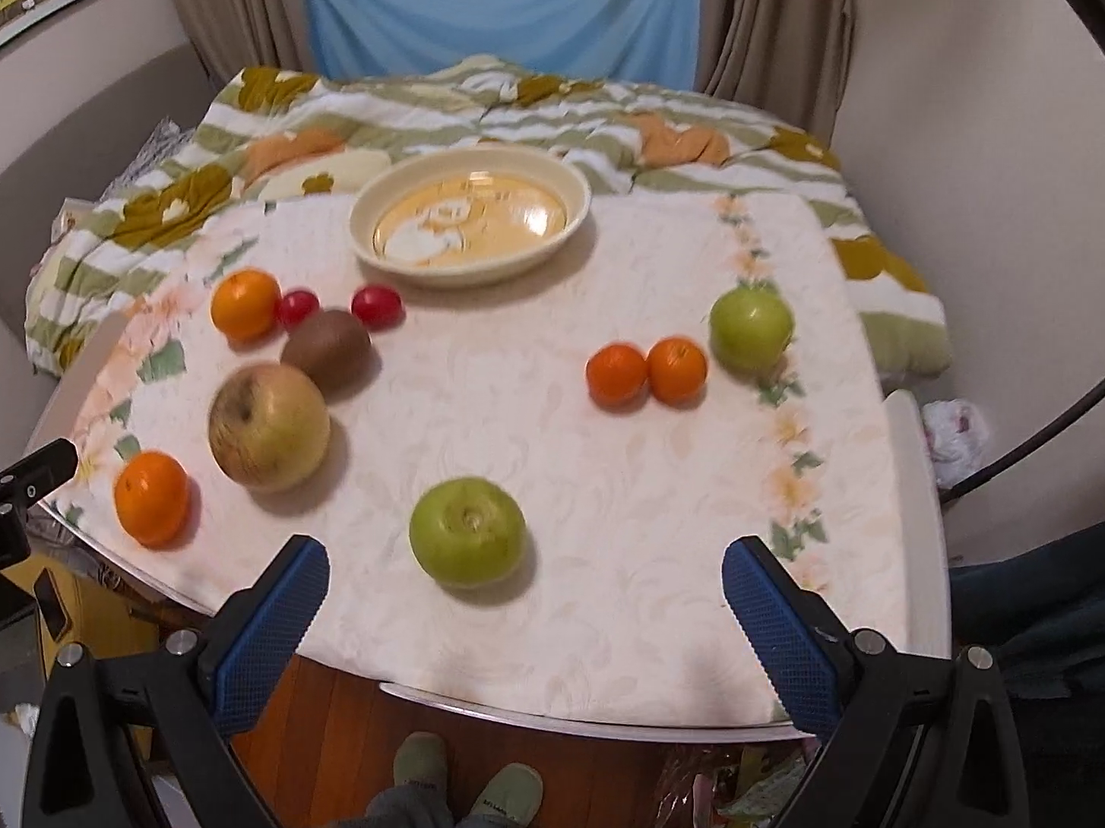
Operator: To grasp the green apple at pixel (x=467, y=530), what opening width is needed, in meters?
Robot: 0.049 meters.
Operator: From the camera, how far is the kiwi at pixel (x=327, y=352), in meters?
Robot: 0.259 meters.
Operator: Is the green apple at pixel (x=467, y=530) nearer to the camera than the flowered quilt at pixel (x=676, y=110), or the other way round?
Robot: The green apple.
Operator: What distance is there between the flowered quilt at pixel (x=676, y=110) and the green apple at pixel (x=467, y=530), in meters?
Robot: 1.157 meters.
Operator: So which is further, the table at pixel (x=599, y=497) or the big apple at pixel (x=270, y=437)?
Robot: The table.
